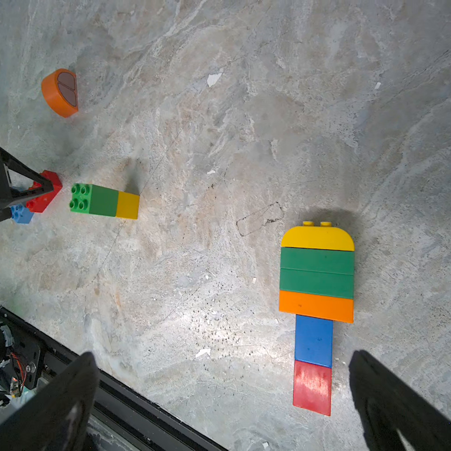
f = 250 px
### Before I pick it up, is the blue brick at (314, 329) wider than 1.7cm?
Yes

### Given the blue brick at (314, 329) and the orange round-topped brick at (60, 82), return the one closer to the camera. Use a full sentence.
Checking the blue brick at (314, 329) against the orange round-topped brick at (60, 82), the one with less depth is the blue brick.

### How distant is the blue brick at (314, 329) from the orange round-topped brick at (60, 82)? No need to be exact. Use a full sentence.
The real-world distance between the orange round-topped brick at (60, 82) and the blue brick at (314, 329) is approximately 48cm.

